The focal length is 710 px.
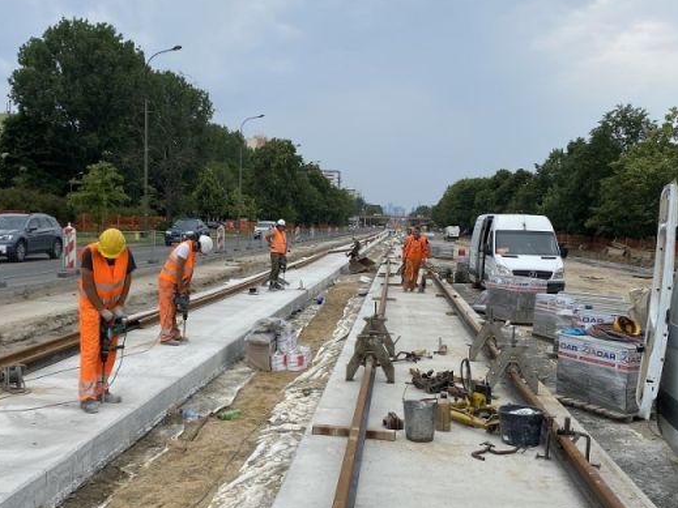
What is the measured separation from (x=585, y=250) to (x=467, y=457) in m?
54.4

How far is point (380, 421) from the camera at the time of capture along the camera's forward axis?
22.8ft

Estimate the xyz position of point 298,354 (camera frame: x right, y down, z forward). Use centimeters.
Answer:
(-56, 140, 992)

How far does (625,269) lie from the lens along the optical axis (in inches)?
1509

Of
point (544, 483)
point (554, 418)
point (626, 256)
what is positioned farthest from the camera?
point (626, 256)

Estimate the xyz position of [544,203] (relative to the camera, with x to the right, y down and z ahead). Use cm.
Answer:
(2025, -503, 7081)

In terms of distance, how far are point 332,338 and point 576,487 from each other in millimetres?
7467

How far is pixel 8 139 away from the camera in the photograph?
6476cm

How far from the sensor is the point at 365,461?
575 centimetres

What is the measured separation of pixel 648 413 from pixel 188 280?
623cm

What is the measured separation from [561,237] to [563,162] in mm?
11641

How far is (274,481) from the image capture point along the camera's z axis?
544cm

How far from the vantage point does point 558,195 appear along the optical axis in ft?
201

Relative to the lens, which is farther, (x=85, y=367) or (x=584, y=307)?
(x=584, y=307)

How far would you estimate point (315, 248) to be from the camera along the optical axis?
47.3 metres

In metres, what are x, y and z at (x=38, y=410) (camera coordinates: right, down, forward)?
(-2.69, 1.40, 6.35)

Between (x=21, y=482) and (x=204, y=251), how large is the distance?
5.12 metres

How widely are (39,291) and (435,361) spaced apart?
9.58 metres

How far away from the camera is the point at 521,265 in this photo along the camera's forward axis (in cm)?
1691

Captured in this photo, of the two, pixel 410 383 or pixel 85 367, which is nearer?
pixel 85 367

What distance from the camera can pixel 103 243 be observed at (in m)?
6.18

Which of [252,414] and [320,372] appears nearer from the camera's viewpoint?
[252,414]

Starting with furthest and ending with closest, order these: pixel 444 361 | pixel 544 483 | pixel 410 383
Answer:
pixel 444 361, pixel 410 383, pixel 544 483
